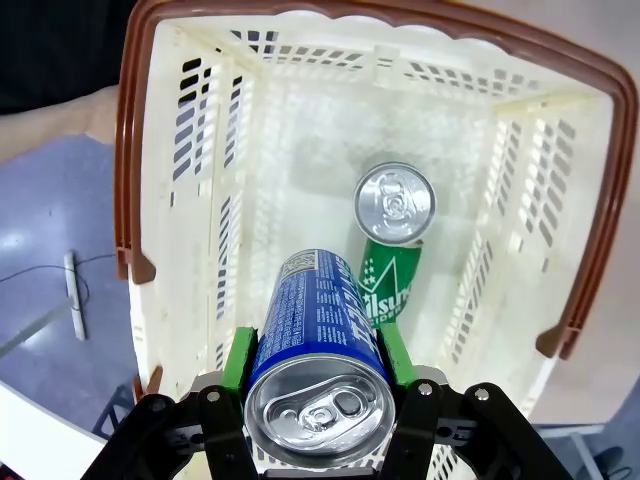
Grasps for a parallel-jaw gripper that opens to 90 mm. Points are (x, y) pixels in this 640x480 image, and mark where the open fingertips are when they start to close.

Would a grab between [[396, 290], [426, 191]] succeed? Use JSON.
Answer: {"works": false, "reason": "finger_hits_object"}

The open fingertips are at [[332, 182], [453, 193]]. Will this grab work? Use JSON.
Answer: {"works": true}

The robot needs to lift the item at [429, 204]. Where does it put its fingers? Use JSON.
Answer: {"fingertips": [[344, 217], [440, 177]]}

